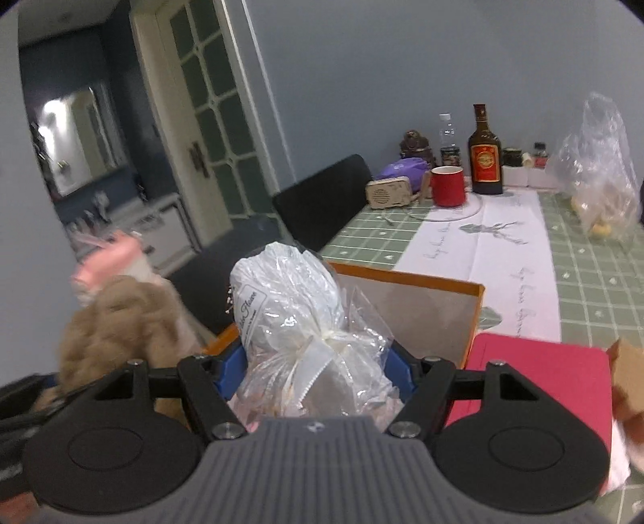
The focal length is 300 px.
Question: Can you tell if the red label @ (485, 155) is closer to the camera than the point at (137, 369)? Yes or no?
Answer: No

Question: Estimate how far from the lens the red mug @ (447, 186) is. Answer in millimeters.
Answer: 663 mm

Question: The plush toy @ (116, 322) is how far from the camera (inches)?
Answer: 4.8 in

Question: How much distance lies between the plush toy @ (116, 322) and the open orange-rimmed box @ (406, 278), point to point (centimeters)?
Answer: 26.3 cm

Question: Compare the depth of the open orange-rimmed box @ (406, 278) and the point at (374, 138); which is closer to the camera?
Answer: The open orange-rimmed box @ (406, 278)

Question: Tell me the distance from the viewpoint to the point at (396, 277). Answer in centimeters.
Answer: 31.0 cm

